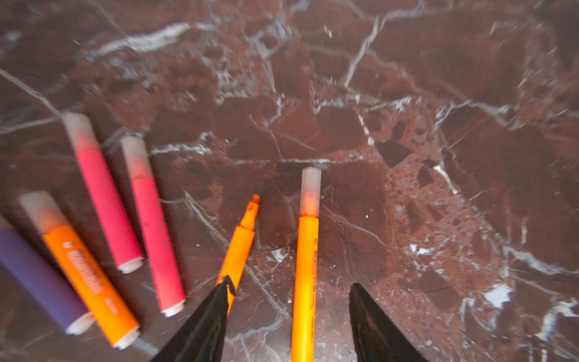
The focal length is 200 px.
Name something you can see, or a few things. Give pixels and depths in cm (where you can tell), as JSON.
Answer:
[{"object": "purple pen", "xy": [38, 275]}, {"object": "table", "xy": [439, 125], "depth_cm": 18.3}, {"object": "uncapped orange pen", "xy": [243, 244], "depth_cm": 15.1}]

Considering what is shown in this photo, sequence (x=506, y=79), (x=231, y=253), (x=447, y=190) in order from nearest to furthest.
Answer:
(x=231, y=253) < (x=447, y=190) < (x=506, y=79)

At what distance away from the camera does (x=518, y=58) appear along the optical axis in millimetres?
197

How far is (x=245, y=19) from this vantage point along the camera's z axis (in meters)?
0.203

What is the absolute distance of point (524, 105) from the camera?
0.187 metres

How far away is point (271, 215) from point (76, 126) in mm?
178

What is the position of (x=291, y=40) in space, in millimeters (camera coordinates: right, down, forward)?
(3, -127, 199)

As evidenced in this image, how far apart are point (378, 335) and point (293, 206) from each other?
0.109 m

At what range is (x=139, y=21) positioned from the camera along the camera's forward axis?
0.663 feet

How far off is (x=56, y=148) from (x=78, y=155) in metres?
0.036

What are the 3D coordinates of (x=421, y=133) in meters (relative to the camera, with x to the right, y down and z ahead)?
(0.118, -0.039, 0.182)

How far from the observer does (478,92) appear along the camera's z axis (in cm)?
19.0

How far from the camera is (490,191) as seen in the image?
17.2 centimetres

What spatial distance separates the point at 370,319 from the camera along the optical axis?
0.234ft

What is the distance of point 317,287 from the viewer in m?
0.157

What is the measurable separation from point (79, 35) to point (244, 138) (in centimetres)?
19.4

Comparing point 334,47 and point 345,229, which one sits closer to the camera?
point 345,229

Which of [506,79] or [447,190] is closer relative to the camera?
[447,190]
